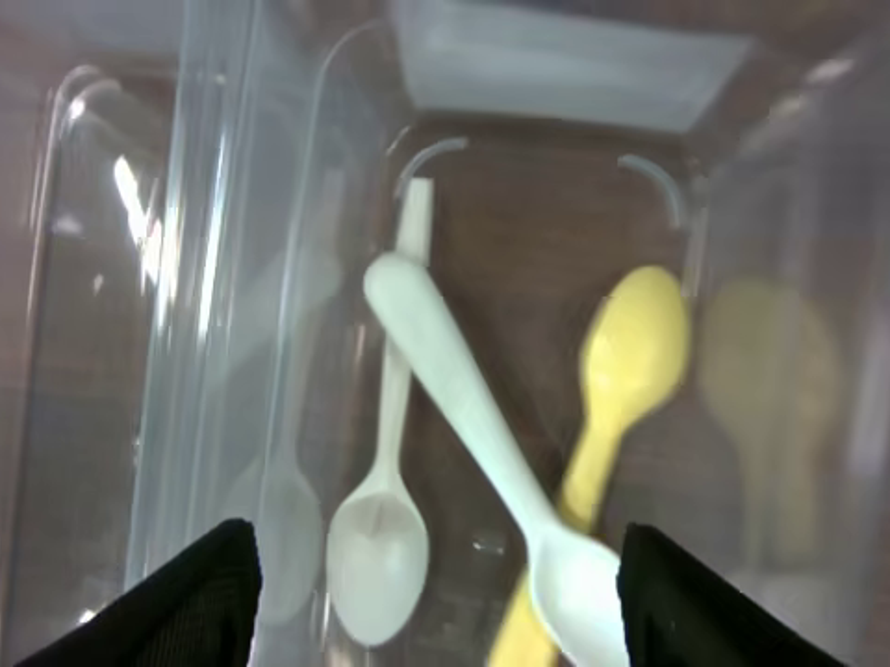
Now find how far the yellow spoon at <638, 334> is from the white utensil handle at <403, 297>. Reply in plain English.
It comes to 77 mm.

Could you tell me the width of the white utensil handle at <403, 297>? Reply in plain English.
Approximately 17 mm.

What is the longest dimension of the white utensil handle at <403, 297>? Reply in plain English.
Roughly 106 mm.

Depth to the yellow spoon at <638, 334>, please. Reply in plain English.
That's 194 mm.

